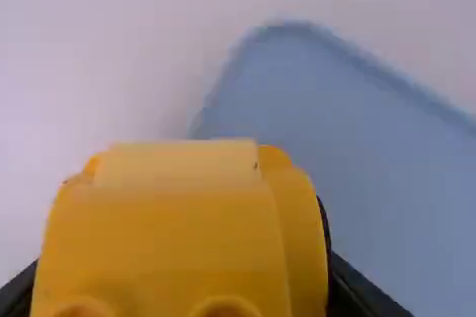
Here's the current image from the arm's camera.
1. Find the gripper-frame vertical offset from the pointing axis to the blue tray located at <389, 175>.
3.9 cm down
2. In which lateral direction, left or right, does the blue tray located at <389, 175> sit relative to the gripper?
right
